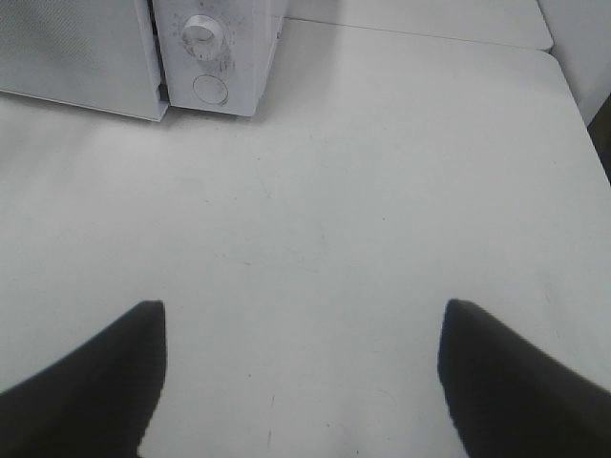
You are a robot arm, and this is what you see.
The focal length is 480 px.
Query: Is moving the gripper left a move away from the microwave located at column 132, row 57?
Options: Yes | No
Result: No
Query: Considering only up and down in the image, which one takes the gripper away from the round button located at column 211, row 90?
Options: down | up
Result: down
Query: which way from the round button is the gripper in the image, left or right?
Options: left | right
Result: right
